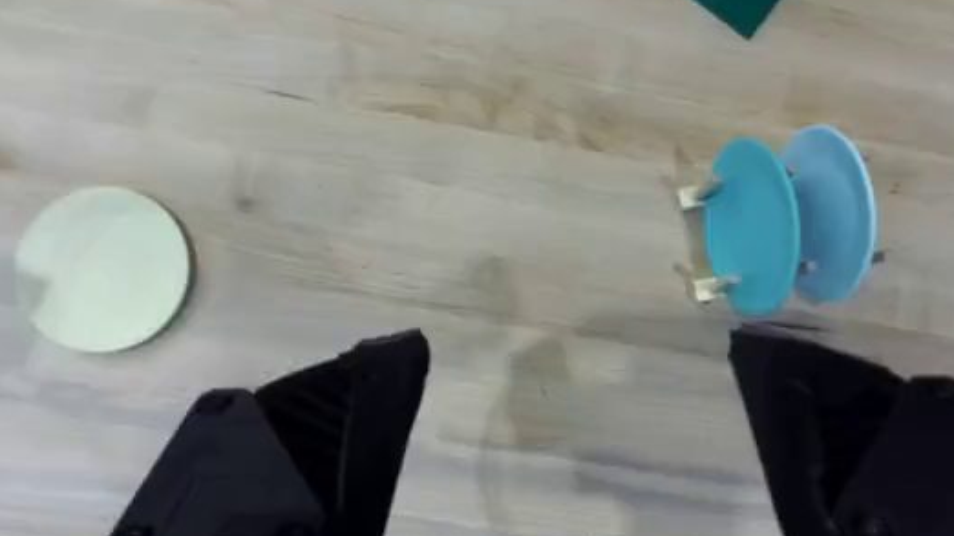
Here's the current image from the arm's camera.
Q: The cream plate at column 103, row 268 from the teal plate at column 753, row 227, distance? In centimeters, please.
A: roughly 44.7 cm
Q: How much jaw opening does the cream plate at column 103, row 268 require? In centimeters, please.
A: Around 11.0 cm, I'd say.
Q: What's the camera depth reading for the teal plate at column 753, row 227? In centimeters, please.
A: 42.7 cm.
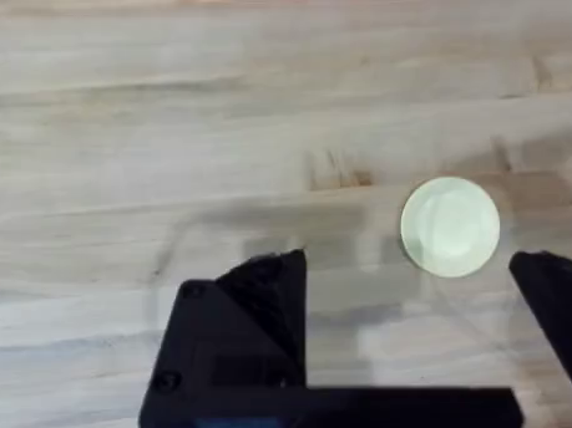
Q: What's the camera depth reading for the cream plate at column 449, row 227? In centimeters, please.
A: 52.2 cm.
